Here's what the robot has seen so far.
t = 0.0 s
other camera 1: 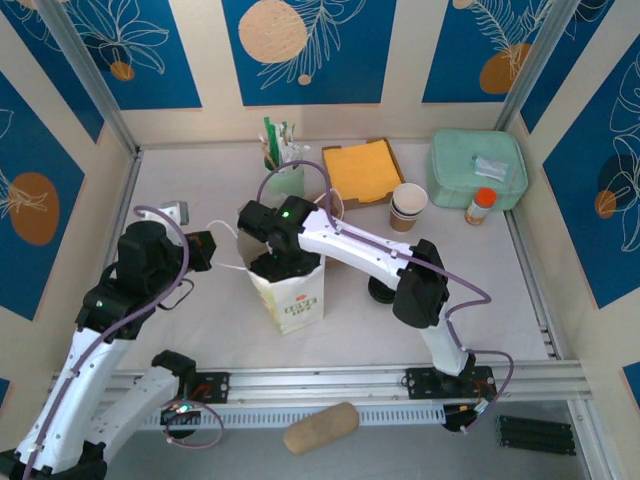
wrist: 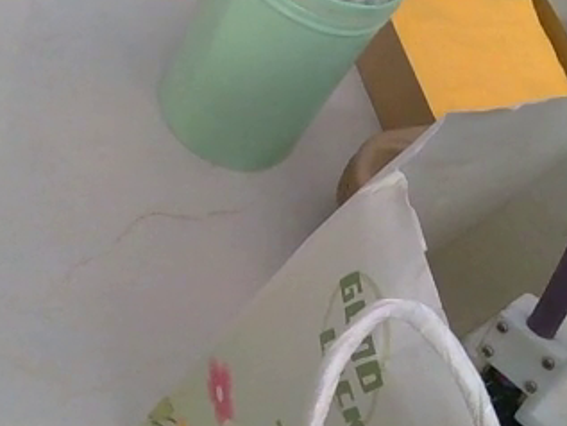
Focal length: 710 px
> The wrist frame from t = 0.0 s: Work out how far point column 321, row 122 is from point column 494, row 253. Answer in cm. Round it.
30cm
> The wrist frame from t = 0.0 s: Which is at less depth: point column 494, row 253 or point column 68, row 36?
point column 494, row 253
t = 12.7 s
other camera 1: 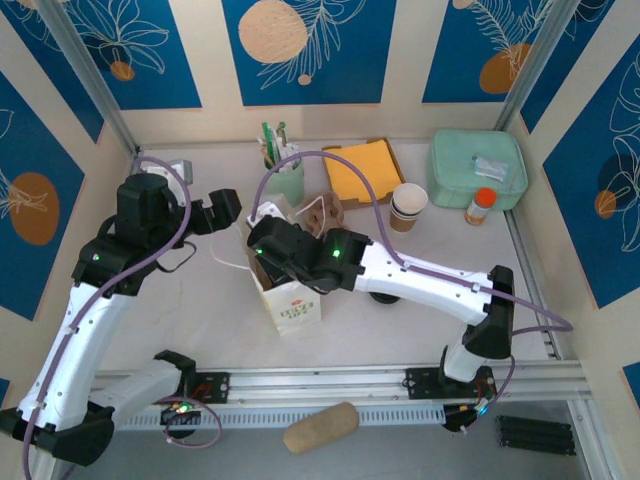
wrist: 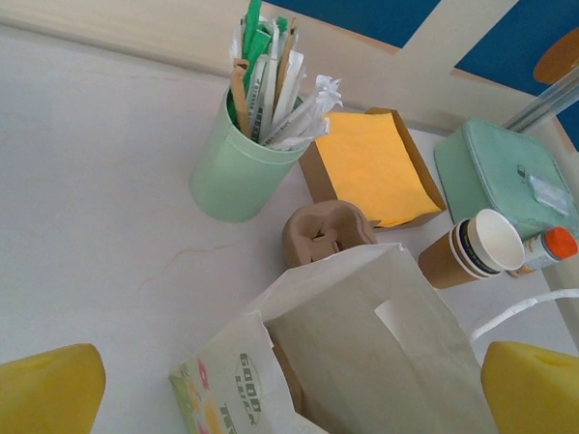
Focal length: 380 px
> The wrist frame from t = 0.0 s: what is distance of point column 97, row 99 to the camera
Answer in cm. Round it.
46cm
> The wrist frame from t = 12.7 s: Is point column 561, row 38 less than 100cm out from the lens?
yes
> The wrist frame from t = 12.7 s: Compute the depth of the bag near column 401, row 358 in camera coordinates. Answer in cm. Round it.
26cm
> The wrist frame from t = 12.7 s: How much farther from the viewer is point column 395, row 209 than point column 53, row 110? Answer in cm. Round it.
13cm
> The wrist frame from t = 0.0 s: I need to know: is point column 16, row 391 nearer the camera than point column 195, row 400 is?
no
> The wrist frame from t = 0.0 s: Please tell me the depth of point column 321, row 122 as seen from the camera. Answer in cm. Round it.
54cm
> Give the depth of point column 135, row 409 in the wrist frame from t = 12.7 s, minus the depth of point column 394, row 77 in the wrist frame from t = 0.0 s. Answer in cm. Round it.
-19cm
